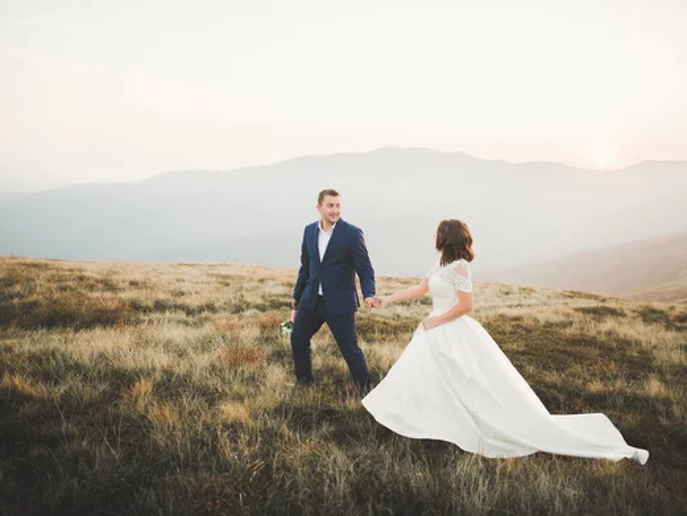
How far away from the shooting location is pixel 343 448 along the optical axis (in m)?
3.54

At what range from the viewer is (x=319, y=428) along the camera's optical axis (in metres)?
4.01

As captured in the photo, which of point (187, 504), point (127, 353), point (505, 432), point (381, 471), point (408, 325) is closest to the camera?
point (187, 504)

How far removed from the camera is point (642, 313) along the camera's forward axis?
1438cm

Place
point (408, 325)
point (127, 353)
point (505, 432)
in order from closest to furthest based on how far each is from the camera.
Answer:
1. point (505, 432)
2. point (127, 353)
3. point (408, 325)

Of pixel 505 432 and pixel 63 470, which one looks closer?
pixel 63 470

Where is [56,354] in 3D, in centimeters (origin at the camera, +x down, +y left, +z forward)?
(153, 455, 577)

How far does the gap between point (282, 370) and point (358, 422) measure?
1.93 m

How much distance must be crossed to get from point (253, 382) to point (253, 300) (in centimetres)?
805

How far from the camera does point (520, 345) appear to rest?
8.66 metres

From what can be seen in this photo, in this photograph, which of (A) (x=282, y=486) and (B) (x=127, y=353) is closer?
(A) (x=282, y=486)

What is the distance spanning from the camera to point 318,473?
3.10 m

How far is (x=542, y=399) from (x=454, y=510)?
144 inches

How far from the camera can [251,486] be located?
113 inches

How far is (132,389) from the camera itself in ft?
14.9

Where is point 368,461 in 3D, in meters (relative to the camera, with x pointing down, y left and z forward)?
(1.83, -0.23, 3.21)

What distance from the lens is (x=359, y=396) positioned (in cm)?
486

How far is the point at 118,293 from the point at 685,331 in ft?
59.0

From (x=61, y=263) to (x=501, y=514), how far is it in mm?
23267

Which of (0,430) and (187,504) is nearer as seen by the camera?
(187,504)

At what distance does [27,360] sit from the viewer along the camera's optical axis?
5.34 m

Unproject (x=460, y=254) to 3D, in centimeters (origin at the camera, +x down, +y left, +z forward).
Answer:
(-4, -143, 434)

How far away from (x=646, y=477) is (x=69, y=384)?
20.7ft
